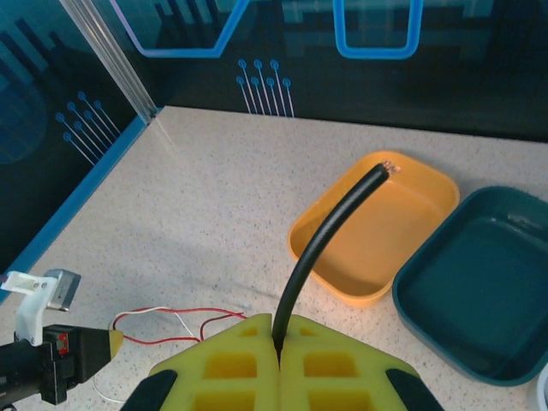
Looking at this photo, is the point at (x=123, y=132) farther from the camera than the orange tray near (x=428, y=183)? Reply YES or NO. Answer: YES
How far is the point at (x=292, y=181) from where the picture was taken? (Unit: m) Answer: 0.632m
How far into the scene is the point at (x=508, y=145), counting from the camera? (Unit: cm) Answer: 57.0cm
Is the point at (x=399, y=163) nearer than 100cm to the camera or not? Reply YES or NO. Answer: YES
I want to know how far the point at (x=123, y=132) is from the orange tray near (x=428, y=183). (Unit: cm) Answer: 74.6cm
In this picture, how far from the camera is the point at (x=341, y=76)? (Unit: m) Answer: 0.618m
